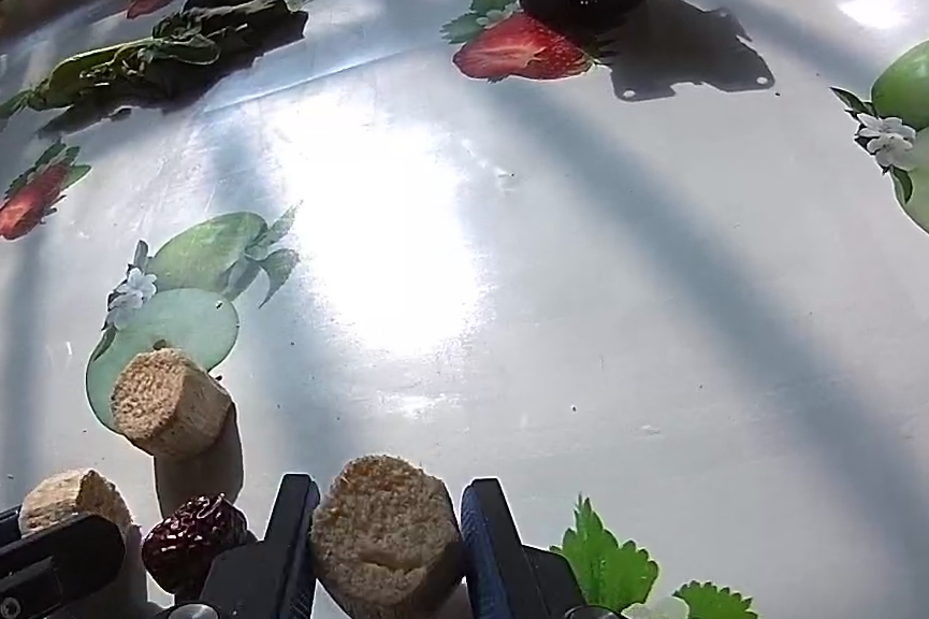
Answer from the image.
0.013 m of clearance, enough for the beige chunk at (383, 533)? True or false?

false

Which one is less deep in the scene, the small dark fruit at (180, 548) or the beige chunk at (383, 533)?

From the camera's viewpoint, the closer of the small dark fruit at (180, 548) and the beige chunk at (383, 533) is the beige chunk.

